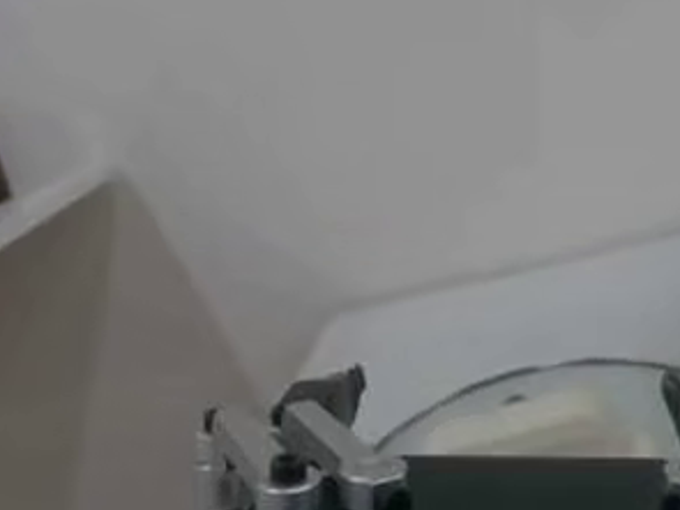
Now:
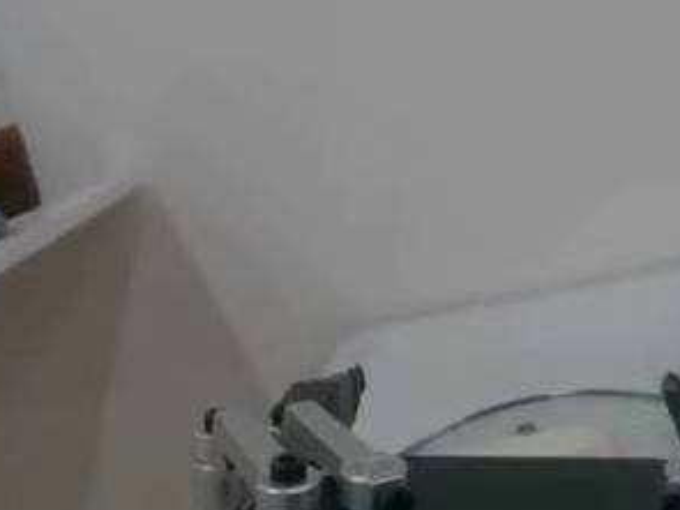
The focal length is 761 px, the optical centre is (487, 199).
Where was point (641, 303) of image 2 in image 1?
[625, 273]
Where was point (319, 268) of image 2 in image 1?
[299, 252]
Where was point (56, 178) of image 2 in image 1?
[26, 170]
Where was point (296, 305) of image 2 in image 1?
[277, 290]
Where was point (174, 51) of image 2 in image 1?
[142, 36]
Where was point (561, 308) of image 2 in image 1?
[544, 281]
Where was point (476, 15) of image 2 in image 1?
out of view
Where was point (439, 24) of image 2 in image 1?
out of view
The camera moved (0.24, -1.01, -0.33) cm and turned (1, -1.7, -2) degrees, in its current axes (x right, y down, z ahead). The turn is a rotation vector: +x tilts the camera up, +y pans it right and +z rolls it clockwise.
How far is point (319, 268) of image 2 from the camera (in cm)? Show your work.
Same point in image 1: (299, 252)
Lens distortion: small
Without the rotation = (299, 252) rotated by (-1, 1.7, 2) degrees = (321, 259)
Shift in y = 259 - 268 = -9 px, too small to triangulate
Depth by eye ≈ 76.3 cm
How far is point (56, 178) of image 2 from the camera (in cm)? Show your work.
Same point in image 1: (26, 170)
Lens distortion: small
Without the rotation = (26, 170) rotated by (-1, 1.7, 2) degrees = (58, 168)
Shift in y = 168 - 178 = -10 px
Pixels from centre = 168 - 199 = -31 px
Depth = (focal length * move down - pixels from centre * move ahead) / shift = (761 * (-1.01) - (-31) * (-0.33)) / (-10) = (-768.61 - 10.23) / (-10) = -778.84 / (-10) = 77.9 cm
